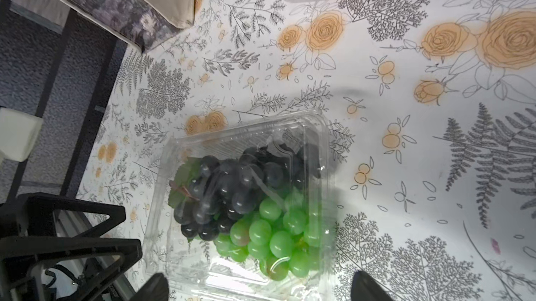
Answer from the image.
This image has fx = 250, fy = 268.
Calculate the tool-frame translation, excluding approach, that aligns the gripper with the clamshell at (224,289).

left: 3.4 cm, down: 15.5 cm

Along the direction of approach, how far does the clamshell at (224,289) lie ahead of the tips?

about 10.6 cm

